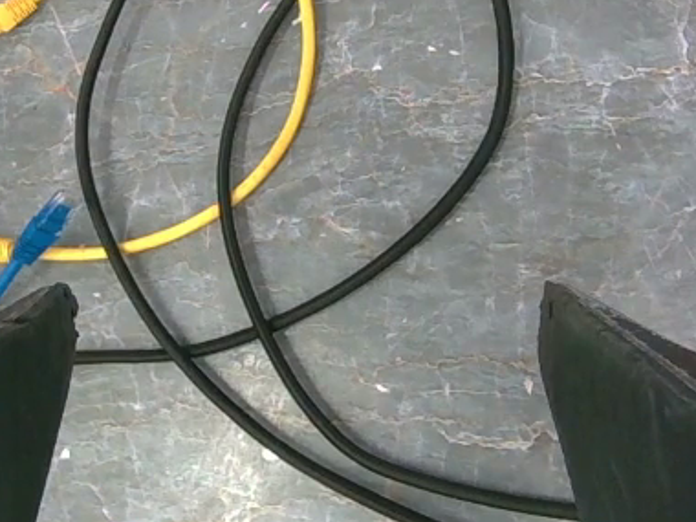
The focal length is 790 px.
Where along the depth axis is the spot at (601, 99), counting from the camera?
around 339mm
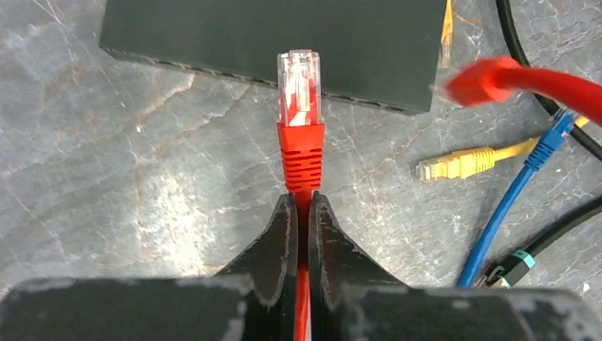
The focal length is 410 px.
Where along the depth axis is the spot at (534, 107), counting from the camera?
around 238mm
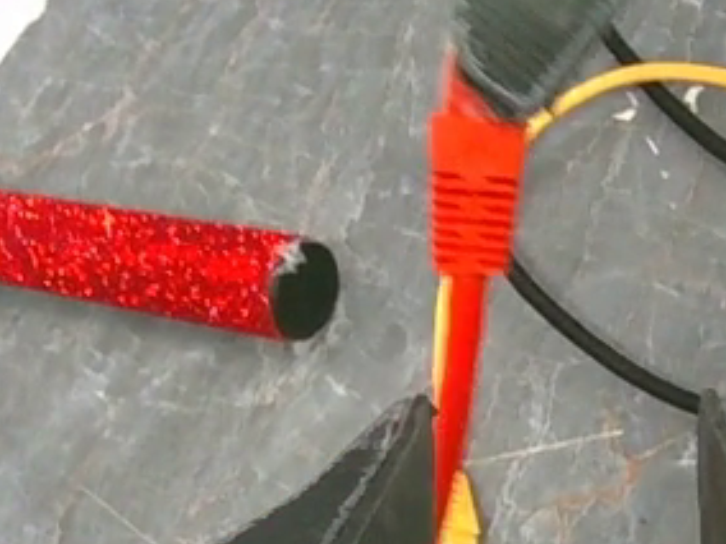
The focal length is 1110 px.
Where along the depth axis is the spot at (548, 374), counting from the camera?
around 364mm
